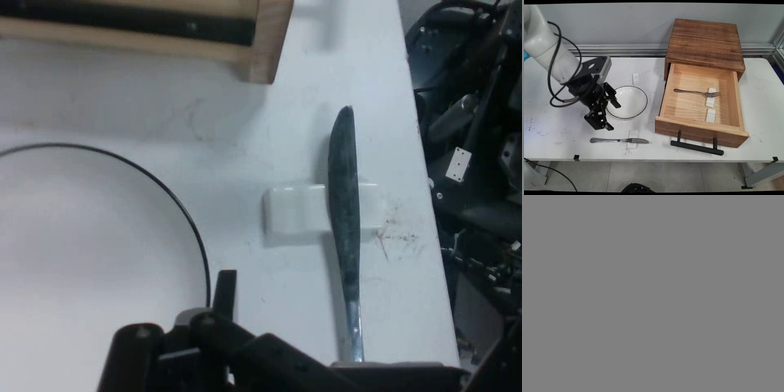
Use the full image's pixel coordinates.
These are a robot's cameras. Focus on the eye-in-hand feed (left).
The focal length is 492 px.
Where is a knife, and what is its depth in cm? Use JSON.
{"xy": [344, 212], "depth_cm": 29.7}
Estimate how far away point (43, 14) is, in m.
0.271
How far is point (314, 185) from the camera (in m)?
0.305
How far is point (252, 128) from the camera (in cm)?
32.4
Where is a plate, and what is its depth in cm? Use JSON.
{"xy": [82, 270], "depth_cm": 29.7}
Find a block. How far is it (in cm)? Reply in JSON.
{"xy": [290, 211], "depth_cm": 29.9}
